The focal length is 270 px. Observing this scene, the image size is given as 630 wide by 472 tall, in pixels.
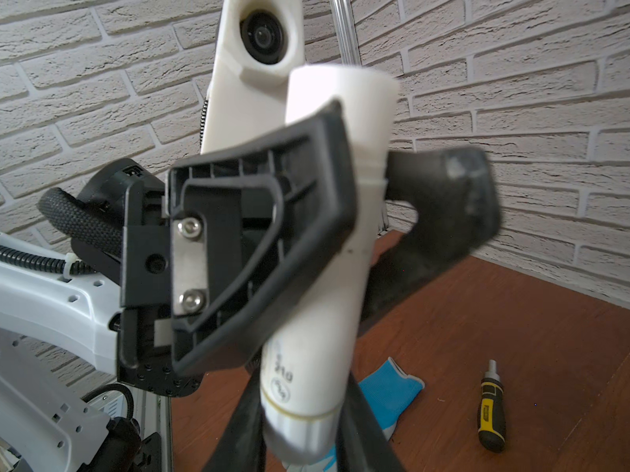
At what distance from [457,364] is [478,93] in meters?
0.46

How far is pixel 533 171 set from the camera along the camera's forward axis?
501 millimetres

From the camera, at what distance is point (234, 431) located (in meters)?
0.07

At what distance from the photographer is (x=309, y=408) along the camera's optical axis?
0.223ft

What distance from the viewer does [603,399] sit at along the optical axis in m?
0.36

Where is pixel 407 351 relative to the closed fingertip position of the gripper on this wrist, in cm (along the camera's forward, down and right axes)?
(38.7, 14.1, 16.7)

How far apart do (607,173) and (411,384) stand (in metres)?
0.42

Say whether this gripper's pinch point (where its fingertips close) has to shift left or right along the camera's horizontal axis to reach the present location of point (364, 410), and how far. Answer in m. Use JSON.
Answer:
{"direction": "right", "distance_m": 0.020}

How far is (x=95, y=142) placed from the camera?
483mm

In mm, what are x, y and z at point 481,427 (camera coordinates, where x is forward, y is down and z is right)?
(340, 218, 202)

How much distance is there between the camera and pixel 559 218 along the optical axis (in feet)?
1.64

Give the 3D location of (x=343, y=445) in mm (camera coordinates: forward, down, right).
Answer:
(70, 51, 7)

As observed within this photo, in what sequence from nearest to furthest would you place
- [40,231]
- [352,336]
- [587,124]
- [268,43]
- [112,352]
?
[352,336], [268,43], [112,352], [587,124], [40,231]

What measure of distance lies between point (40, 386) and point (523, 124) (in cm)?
77.4

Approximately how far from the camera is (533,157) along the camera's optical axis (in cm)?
49.0

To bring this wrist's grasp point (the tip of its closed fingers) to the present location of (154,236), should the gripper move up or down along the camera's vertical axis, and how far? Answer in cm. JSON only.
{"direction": "up", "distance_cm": 4.8}

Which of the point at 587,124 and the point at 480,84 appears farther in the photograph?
the point at 480,84

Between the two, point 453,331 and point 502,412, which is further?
point 453,331

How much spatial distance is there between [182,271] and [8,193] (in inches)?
24.66

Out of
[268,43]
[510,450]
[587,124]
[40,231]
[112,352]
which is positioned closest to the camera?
[268,43]

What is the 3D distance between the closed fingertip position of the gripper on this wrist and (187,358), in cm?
4.2

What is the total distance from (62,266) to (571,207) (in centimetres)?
69.6

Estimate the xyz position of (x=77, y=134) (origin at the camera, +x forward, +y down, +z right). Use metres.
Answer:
(0.467, -0.179, -0.445)

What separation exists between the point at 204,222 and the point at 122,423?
1.384 ft

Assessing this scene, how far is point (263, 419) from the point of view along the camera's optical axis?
0.07 meters

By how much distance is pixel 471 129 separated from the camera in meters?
0.56

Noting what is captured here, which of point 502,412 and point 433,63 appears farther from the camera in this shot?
point 433,63
